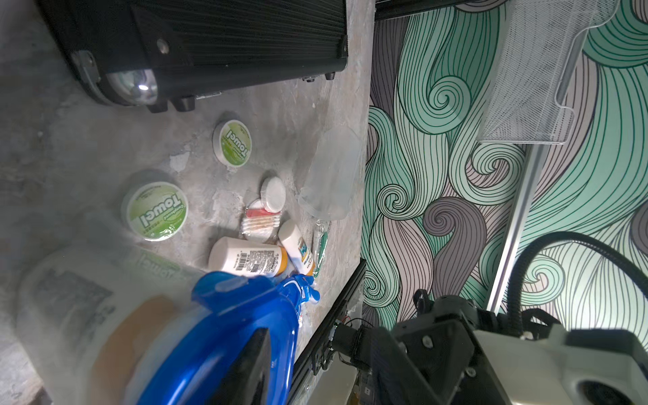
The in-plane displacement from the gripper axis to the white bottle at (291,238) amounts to 2 inches left and 4 inches down.
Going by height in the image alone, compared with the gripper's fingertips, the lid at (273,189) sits higher.
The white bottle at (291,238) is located 10 inches from the end effector's fingertips.
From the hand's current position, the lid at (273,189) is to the left.
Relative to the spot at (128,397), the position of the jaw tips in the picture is higher.
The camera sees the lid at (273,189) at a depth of 12 inches.
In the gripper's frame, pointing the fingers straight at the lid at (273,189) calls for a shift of 2 inches left and 1 inch down.
